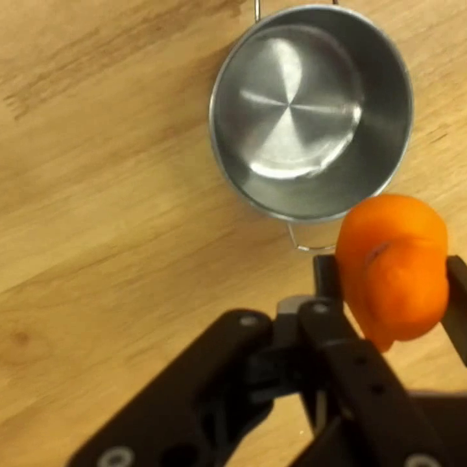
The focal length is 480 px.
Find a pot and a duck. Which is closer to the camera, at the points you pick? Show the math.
Pot: pixel (386, 123), depth ≈ 25.4 cm
Duck: pixel (393, 223), depth ≈ 15.4 cm
Depths: 15.4 < 25.4
Closer to the camera: duck
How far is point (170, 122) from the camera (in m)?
0.267
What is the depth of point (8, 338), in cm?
29.6
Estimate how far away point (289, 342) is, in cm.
11.9
